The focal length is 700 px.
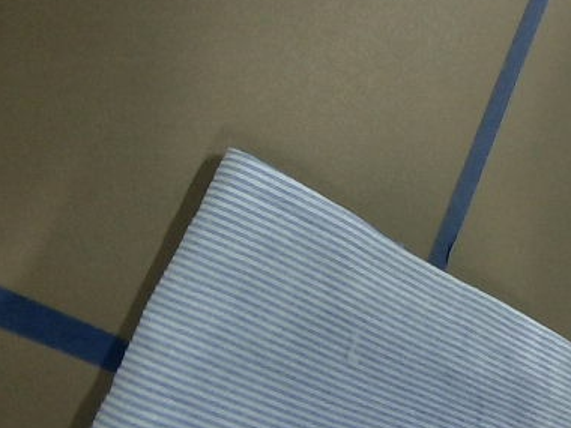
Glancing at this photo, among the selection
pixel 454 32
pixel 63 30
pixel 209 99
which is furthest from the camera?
pixel 454 32

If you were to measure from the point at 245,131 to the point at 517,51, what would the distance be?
0.427ft

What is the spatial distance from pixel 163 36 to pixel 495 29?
0.460ft

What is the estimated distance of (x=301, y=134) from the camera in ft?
0.796

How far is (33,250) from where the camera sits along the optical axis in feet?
0.675

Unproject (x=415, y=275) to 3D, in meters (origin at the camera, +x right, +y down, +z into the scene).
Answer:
(0.048, 0.023, 0.256)

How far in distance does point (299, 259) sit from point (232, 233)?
0.084 feet

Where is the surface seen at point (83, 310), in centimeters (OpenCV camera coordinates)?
(-5.9, 2.8, 21.3)

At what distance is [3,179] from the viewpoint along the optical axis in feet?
0.661

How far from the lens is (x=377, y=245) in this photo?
0.249 meters

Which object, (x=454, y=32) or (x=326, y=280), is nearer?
(x=326, y=280)

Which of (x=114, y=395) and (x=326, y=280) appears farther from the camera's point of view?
(x=326, y=280)

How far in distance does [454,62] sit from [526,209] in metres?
0.072

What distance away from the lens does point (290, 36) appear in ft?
0.785

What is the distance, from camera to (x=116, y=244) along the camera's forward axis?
0.708 ft

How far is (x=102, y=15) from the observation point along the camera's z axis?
8.33 inches

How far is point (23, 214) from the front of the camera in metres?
0.204

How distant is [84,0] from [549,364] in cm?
22.6

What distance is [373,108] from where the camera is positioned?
0.255 metres

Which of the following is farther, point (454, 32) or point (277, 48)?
point (454, 32)

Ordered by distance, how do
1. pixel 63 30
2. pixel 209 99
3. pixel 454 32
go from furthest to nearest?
1. pixel 454 32
2. pixel 209 99
3. pixel 63 30

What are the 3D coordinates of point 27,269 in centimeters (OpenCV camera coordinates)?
(-7.2, 1.5, 20.6)

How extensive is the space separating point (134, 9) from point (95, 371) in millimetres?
109
